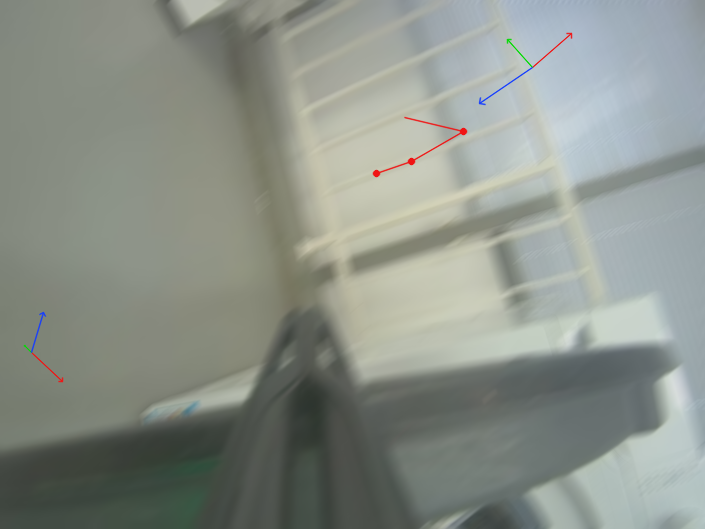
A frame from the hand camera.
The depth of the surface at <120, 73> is 79.9 cm.
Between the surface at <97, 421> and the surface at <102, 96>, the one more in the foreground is the surface at <97, 421>.
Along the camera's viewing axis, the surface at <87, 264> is 58.5 cm out.
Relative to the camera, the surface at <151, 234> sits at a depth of 74.2 cm.
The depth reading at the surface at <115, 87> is 77.1 cm.
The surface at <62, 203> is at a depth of 56.7 cm.
